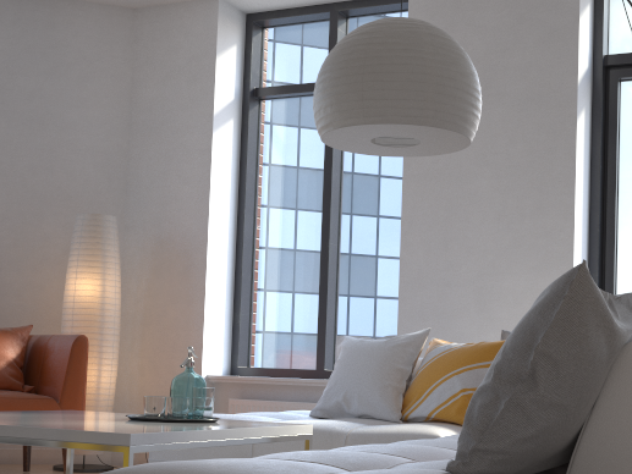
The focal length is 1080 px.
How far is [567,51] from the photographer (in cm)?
592

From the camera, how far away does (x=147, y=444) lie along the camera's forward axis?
297 centimetres

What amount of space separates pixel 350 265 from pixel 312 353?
0.61m

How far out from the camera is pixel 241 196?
23.4 feet

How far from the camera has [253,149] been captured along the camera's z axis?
285 inches

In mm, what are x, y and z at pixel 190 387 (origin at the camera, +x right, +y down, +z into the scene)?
(-443, 531, 3793)

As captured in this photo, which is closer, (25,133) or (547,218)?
(547,218)

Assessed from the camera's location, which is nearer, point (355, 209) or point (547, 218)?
point (547, 218)

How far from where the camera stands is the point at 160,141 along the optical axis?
706 centimetres

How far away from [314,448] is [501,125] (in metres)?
2.52

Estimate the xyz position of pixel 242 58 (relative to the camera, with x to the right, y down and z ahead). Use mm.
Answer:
(-483, -1177, 7248)

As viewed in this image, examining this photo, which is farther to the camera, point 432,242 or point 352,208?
point 352,208

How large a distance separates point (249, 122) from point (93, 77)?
3.46 ft

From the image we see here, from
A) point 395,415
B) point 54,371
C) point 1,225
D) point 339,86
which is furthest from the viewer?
point 1,225

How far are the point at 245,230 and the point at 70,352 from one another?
5.68 ft

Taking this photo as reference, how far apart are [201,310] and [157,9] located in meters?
2.03

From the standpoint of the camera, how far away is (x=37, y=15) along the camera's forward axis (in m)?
7.09

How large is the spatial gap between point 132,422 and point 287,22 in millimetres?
4246

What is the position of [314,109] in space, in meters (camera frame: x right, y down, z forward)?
(0.00, -0.45, 3.85)

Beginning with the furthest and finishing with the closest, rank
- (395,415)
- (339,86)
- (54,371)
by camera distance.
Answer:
(54,371), (395,415), (339,86)

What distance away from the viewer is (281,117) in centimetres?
722

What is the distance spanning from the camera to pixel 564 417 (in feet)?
6.92

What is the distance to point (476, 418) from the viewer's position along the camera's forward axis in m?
2.13
